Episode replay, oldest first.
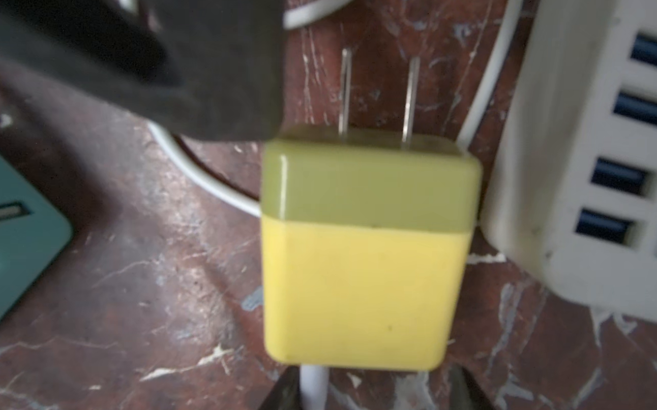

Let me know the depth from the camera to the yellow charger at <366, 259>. Its depth is about 0.064 meters.
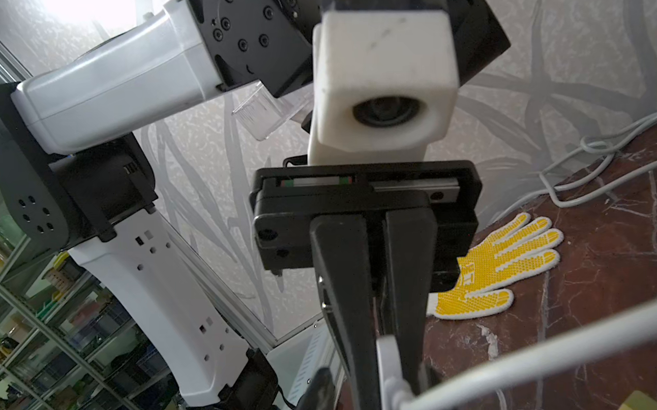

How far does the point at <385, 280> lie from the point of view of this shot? Looks like 0.138 meters.
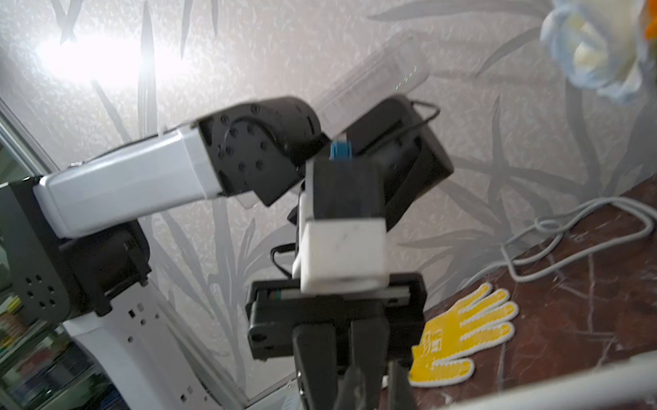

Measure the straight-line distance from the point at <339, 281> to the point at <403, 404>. Around 0.052 meters.
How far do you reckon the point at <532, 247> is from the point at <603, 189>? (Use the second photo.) That's roughly 0.106 meters.
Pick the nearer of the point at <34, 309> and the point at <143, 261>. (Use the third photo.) That would be the point at <34, 309>.
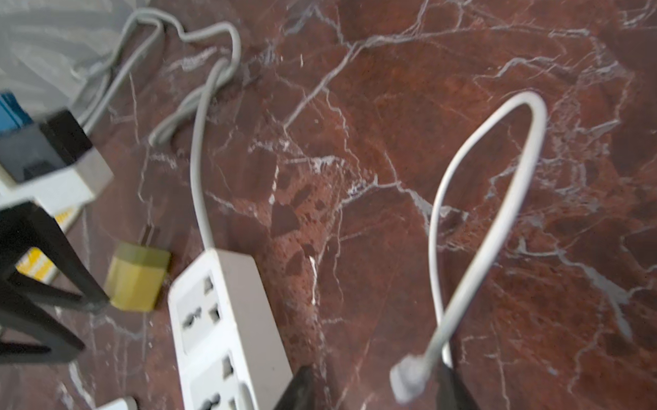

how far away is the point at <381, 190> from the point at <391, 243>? I'd say 0.031 meters.
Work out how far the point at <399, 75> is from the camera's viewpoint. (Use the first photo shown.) It's 0.087 meters away.
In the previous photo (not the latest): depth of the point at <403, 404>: Roughly 0.078 meters from the viewpoint.
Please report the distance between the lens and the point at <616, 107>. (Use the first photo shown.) Looks like 0.057 meters.
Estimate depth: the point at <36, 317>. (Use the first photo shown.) 0.110 meters or so.
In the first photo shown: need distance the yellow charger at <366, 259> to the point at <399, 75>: That's roughly 0.048 meters.
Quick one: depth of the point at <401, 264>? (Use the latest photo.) It's 0.183 meters away.
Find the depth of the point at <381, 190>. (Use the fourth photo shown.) The camera is 0.203 meters from the point at <381, 190>.
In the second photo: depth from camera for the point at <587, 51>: Estimated at 0.435 meters.
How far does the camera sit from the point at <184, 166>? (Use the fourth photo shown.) It's 0.343 meters away.
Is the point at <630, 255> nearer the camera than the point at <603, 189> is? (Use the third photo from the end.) Yes
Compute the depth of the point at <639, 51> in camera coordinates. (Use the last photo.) Maybe 0.138 meters.
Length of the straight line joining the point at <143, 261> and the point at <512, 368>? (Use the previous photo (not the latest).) Somewhere around 0.425 meters.
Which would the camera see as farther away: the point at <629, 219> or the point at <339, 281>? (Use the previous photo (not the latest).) the point at <629, 219>
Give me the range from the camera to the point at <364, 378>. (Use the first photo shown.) Somewhere near 0.104 meters.
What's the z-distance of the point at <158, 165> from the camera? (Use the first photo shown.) Looks like 0.098 meters.
